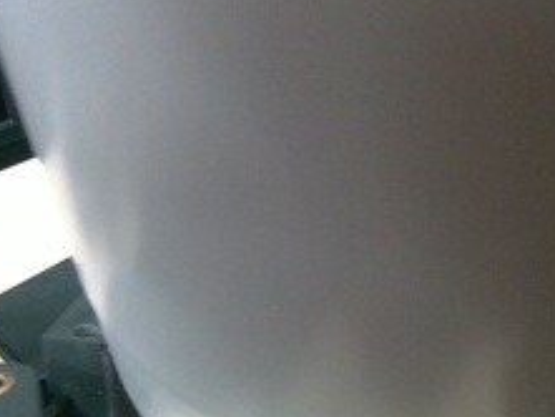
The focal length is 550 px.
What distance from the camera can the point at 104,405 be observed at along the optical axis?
0.243 feet

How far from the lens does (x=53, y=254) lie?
1.501ft

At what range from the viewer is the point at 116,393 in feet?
0.246

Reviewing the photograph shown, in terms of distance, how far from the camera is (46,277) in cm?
43.6

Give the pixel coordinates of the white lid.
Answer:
(415,192)
